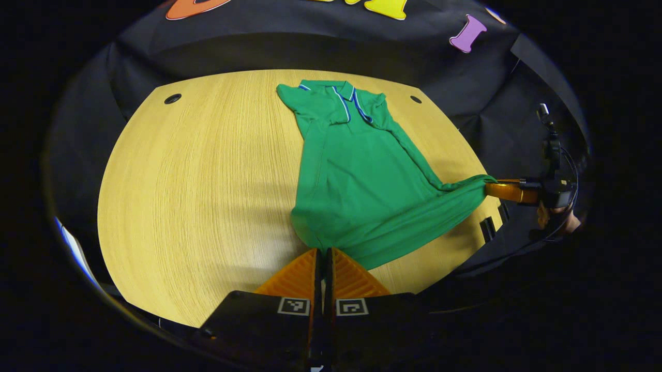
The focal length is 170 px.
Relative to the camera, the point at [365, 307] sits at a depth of 6 centimetres.
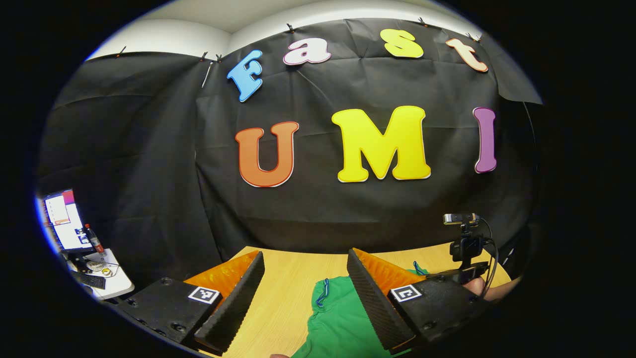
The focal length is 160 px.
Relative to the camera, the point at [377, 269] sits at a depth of 10 centimetres.
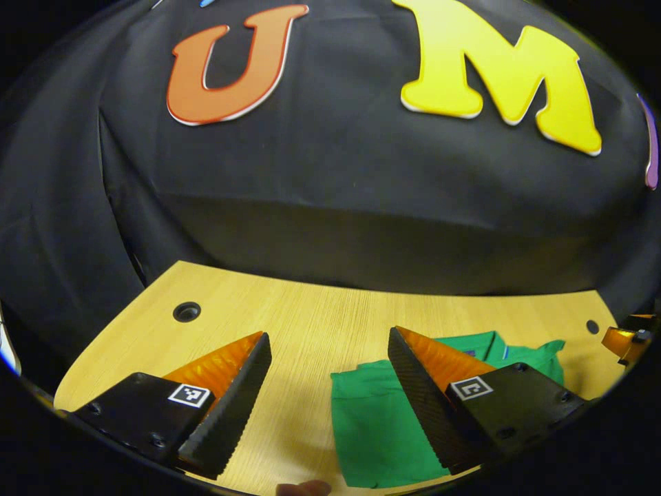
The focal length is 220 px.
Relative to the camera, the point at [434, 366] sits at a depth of 9 centimetres.
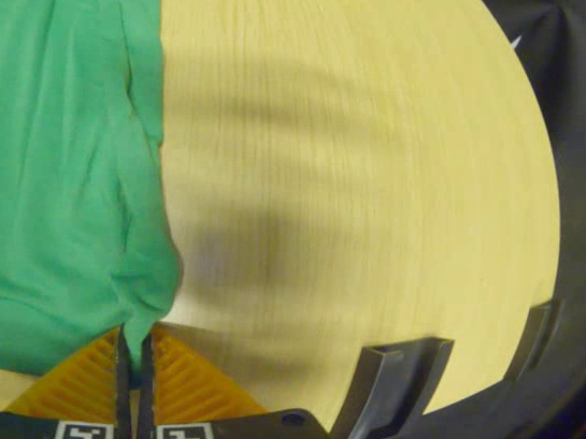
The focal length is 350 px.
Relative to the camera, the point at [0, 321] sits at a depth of 11 centimetres.
